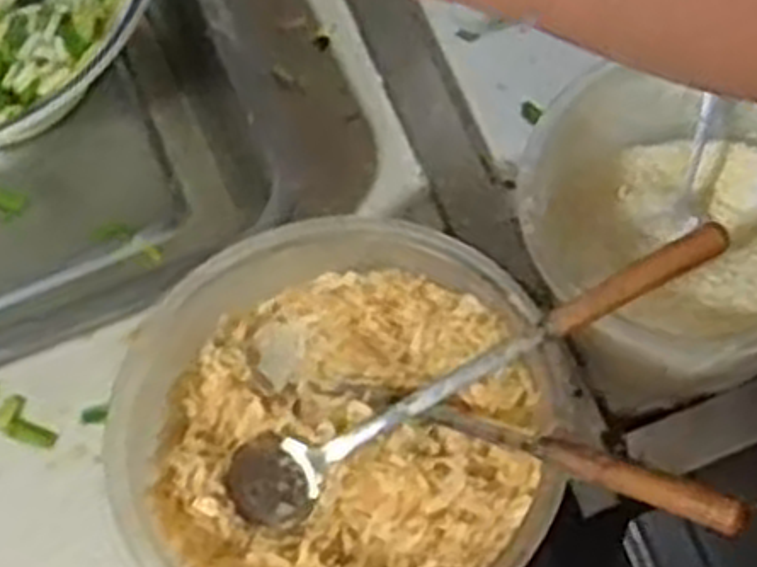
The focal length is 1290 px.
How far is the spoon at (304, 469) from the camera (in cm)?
45.3
